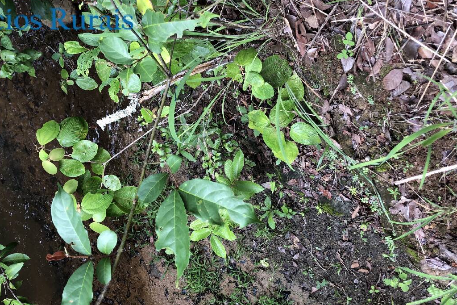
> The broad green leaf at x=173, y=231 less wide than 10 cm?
yes
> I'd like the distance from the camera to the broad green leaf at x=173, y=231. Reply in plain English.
Its depth is about 59.1 cm.
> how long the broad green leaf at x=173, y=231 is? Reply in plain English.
That's around 12.0 cm.
